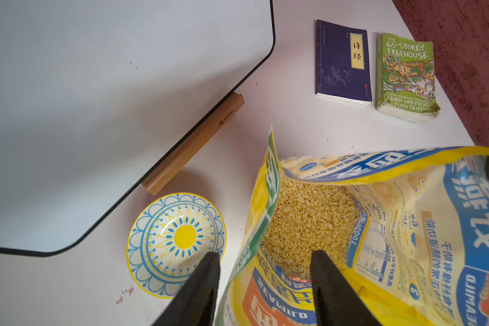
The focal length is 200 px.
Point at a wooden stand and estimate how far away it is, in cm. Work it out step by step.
Pixel: (176, 160)
Endpoints: (146, 190), (241, 95)
Apparent size = √((241 - 146)² + (190 - 95)²) = 134 px
Real size ≈ 18.8 cm
Depth = focal length · real size / apparent size = 200 · 18.8 / 134 = 28.1 cm
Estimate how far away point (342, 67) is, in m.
0.46
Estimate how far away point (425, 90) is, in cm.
46.5
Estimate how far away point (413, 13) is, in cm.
59.9
